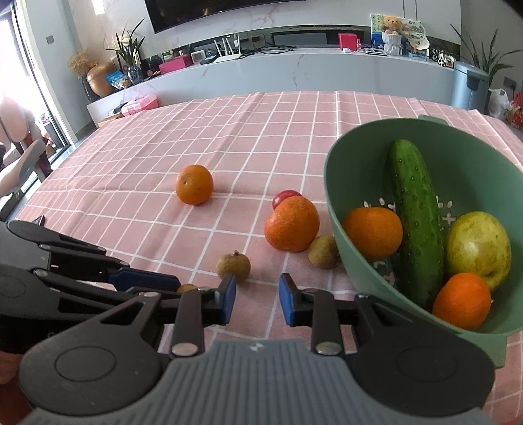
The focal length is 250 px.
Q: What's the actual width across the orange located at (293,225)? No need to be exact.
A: 0.04 m
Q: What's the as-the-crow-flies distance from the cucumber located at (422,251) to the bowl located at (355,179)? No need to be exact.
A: 0.08 m
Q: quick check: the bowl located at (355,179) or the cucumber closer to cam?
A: the cucumber
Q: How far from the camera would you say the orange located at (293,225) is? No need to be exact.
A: 0.18 m
